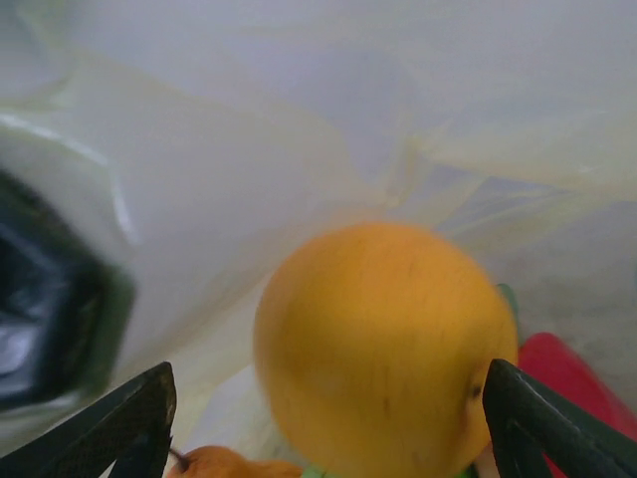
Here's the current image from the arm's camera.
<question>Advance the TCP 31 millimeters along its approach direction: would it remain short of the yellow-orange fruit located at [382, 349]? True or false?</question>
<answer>False.</answer>
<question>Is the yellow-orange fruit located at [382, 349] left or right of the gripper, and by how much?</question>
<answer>Right 0.6 inches.</answer>
